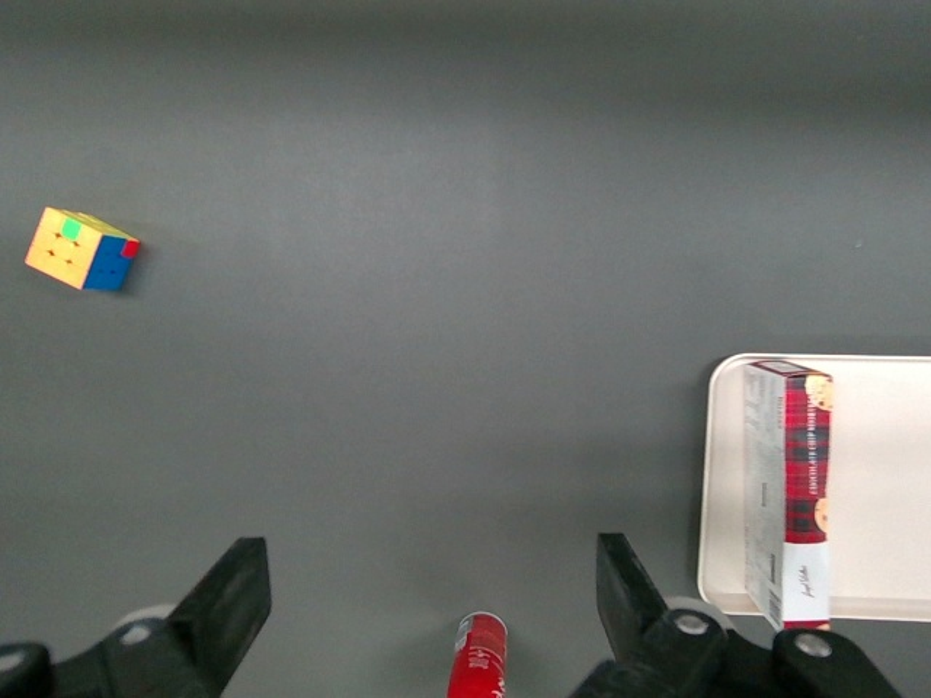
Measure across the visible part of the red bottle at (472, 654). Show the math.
True span ≈ 4.9 cm
Edge pixels: (454, 654), (506, 656)
Span in the image = √((506 - 454)² + (656 - 654)²) = 52 px
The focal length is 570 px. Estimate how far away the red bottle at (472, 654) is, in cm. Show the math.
Distance from the camera = focal length × true span / span in the image = 570 × 4.9 / 52 = 53.7 cm
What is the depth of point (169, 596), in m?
0.597
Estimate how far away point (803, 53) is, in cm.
51.4
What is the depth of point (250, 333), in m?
0.564
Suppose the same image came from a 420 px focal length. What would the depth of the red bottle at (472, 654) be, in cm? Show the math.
Distance from the camera = focal length × true span / span in the image = 420 × 4.9 / 52 = 39.6 cm
